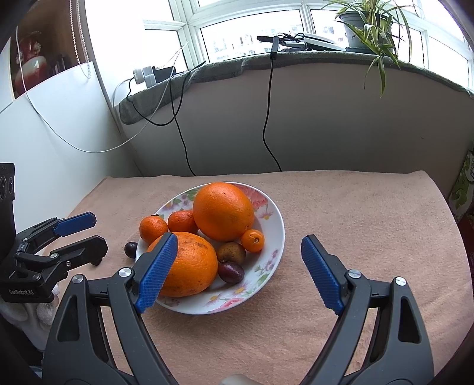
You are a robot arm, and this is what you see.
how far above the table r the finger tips The drop is 75 mm.
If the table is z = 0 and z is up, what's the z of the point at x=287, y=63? It's 166 mm up.
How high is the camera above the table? It's 182 mm up.
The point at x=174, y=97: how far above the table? Its height is 142 mm.
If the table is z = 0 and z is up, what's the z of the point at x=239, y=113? It's 67 mm up.
